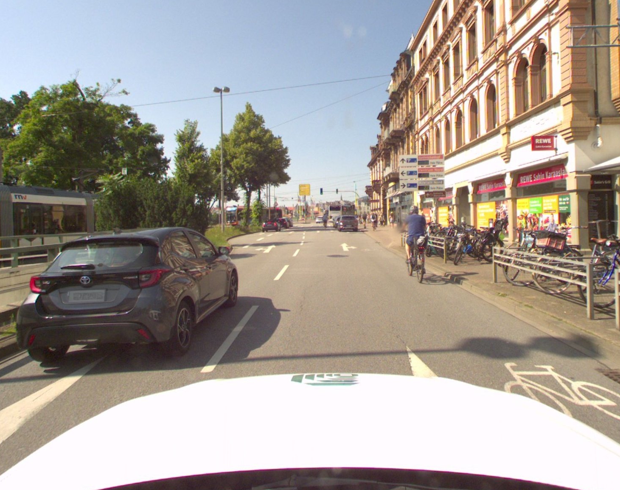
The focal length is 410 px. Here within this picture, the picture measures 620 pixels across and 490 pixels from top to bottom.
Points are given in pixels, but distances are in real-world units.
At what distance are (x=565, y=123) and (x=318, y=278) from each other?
31.8 ft

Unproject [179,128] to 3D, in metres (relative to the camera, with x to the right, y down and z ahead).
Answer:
(-7.29, -6.44, 22.79)

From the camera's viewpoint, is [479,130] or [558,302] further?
[479,130]

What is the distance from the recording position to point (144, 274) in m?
4.12

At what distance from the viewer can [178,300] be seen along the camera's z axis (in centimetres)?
488

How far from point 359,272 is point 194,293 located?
6136 millimetres

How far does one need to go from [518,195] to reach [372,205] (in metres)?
52.9

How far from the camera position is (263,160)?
43.8m

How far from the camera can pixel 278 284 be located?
9.20 metres

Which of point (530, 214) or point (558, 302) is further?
point (530, 214)

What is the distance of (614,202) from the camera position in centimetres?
1302

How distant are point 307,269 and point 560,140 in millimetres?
9738

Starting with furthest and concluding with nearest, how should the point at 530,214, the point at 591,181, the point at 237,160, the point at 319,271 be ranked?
1. the point at 237,160
2. the point at 530,214
3. the point at 591,181
4. the point at 319,271

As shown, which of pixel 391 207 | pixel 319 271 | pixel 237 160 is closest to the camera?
pixel 319 271

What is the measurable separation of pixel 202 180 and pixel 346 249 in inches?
392

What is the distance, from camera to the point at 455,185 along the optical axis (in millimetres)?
25022

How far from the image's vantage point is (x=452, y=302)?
23.4 ft

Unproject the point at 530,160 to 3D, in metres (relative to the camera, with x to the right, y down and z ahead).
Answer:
(8.57, -3.26, 15.65)

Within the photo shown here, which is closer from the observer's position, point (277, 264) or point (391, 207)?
point (277, 264)

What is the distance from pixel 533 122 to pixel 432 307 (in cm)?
1213

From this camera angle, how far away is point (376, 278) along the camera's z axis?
396 inches

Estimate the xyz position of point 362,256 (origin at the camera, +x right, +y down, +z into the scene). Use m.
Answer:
(1.92, 0.41, 15.09)

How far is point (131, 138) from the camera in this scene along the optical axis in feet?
162
